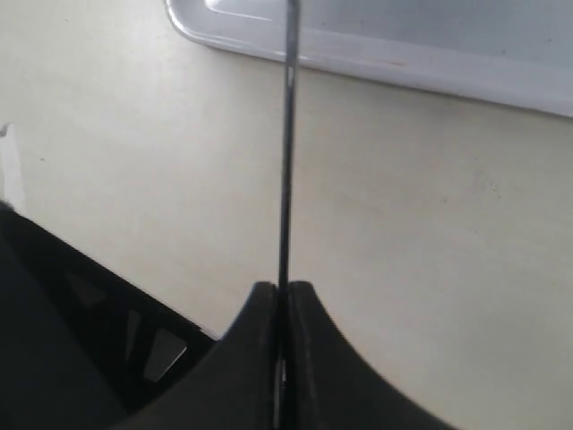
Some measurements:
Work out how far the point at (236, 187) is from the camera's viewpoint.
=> ~23.1 cm
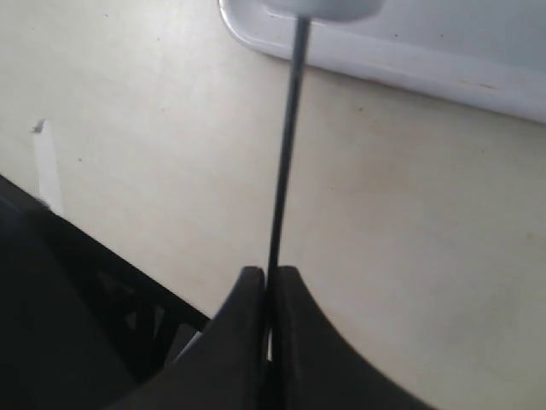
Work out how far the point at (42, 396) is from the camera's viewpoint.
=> ~32.8 cm
